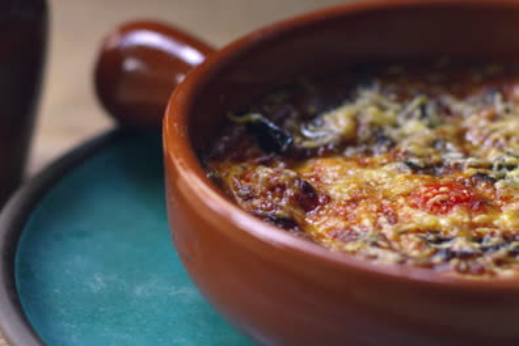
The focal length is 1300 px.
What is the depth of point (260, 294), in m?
0.344
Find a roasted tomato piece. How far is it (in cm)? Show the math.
Position in the image: (446, 198)
Edge pixels: (410, 197), (486, 202)
Size in pixels = sqrt((486 - 410)**2 + (202 - 197)**2) = 76 px
Real size ~ 2.2 cm
Depth = focal length * real size / size in pixels = 1300 * 2.2 / 76 = 37.6 cm
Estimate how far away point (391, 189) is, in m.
0.382
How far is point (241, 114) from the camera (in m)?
0.423
